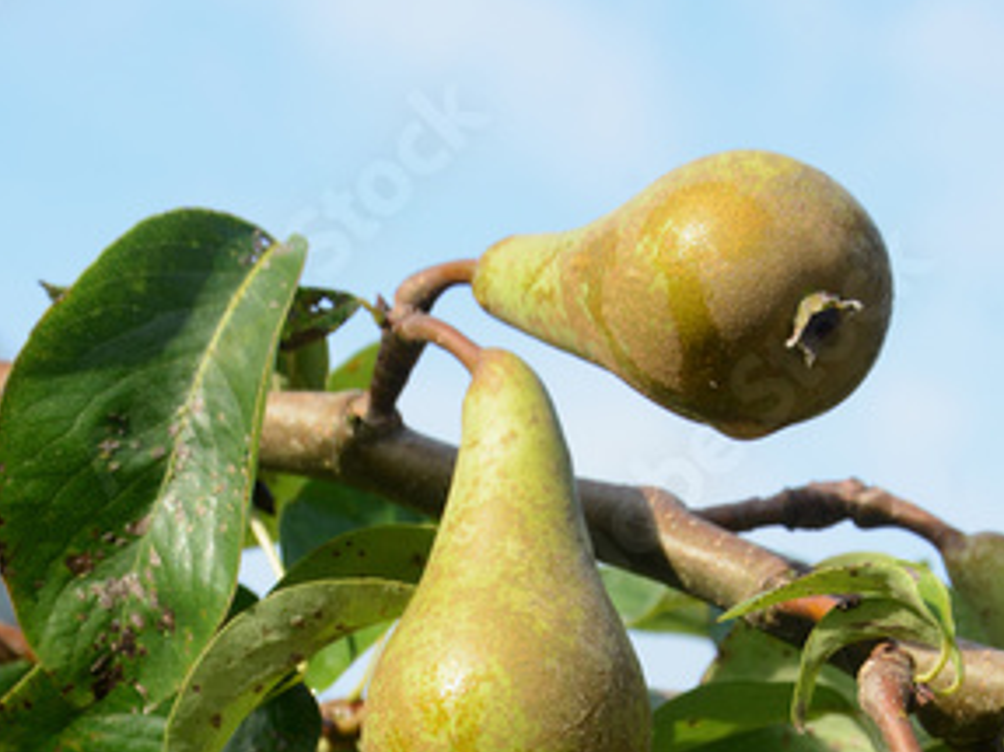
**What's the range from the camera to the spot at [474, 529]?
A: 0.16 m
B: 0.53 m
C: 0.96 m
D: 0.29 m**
B: 0.53 m

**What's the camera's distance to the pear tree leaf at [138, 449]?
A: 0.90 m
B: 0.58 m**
B: 0.58 m

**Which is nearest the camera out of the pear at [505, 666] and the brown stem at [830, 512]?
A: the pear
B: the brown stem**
A: the pear

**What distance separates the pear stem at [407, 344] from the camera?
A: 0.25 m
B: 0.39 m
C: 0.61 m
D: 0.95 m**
C: 0.61 m

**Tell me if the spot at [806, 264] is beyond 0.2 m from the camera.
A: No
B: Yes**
B: Yes

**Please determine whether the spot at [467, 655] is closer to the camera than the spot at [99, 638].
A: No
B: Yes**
B: Yes

